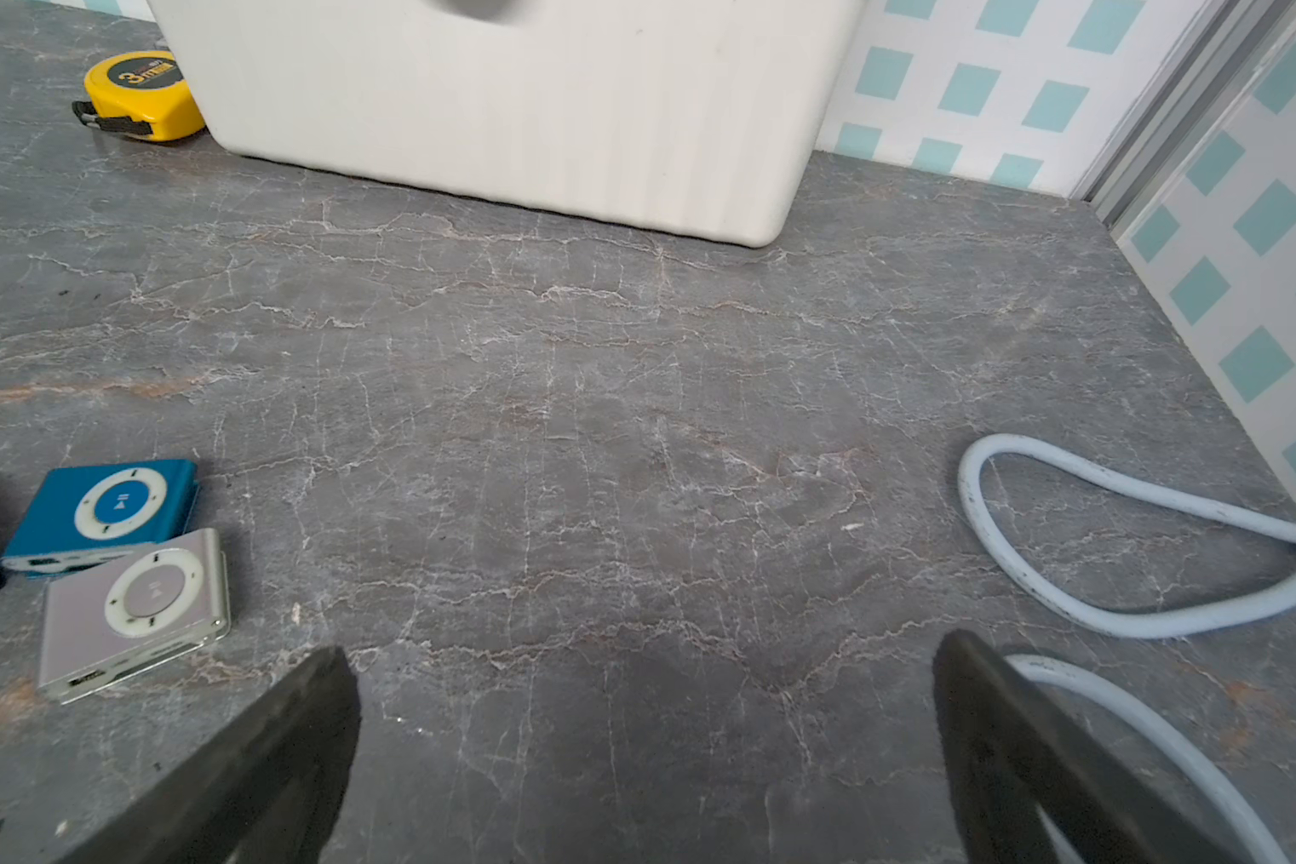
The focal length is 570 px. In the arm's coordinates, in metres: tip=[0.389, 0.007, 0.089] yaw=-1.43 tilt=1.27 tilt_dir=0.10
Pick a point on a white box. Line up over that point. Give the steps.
White box: pixel (503, 68)
Where the gripper would land: (604, 804)
Offset right in the image ≈ -0.061 m
Offset up in the image ≈ 0.226 m
Image right, in the arm's axes = (cos(yaw), sin(yaw)) = (cos(-1.43), sin(-1.43)) = (0.140, -0.990)
Image up, in the arm's axes = (-sin(yaw), cos(yaw)) = (0.990, 0.140)
Move = offset right × image right + offset up × image up = -0.061 × (0.140, -0.990) + 0.226 × (0.990, 0.140) = (0.215, 0.092) m
Goal = tip + move = (0.389, 0.007) + (0.215, 0.092) = (0.604, 0.099) m
Length of the move = √(0.215² + 0.092²) = 0.234 m
Lined up before the move (within 0.02 m)? 0.234 ≥ 0.02, so no
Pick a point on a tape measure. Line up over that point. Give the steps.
Tape measure: pixel (140, 93)
Where the gripper would land: (604, 804)
Offset right in the image ≈ -0.258 m
Offset up in the image ≈ 0.270 m
Image right, in the arm's axes = (cos(yaw), sin(yaw)) = (cos(-1.43), sin(-1.43)) = (0.140, -0.990)
Image up, in the arm's axes = (-sin(yaw), cos(yaw)) = (0.990, 0.140)
Move = offset right × image right + offset up × image up = -0.258 × (0.140, -0.990) + 0.270 × (0.990, 0.140) = (0.231, 0.293) m
Goal = tip + move = (0.389, 0.007) + (0.231, 0.293) = (0.620, 0.300) m
Length of the move = √(0.231² + 0.293²) = 0.373 m
Lined up before the move (within 0.02 m)? 0.373 ≥ 0.02, so no
